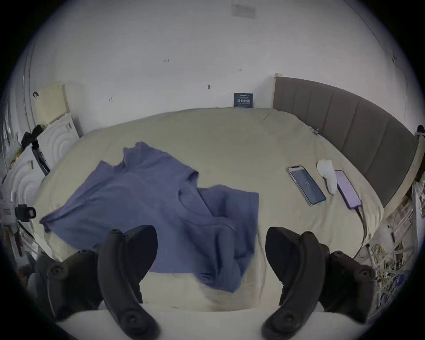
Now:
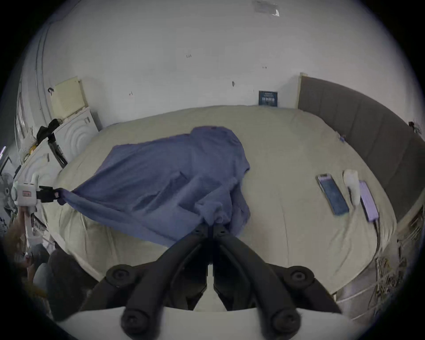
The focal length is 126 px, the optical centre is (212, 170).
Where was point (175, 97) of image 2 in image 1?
[152, 102]
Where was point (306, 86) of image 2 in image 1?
[281, 85]
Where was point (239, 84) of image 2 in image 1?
[214, 87]
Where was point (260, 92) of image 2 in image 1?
[235, 94]
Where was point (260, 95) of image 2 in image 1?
[235, 97]
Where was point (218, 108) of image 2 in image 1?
[194, 111]
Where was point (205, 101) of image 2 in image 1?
[182, 105]
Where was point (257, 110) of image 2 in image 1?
[231, 111]
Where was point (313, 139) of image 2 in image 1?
[285, 135]
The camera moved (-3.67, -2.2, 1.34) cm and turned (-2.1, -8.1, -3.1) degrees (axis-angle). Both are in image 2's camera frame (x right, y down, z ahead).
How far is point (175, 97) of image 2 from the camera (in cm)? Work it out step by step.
Same point in image 1: (152, 102)
Lens distortion: too large to triangulate
Depth by eye ≈ 97.5 cm
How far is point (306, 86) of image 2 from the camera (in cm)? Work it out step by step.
Same point in image 1: (281, 85)
Lens distortion: too large to triangulate
Depth by eye ≈ 64.3 cm
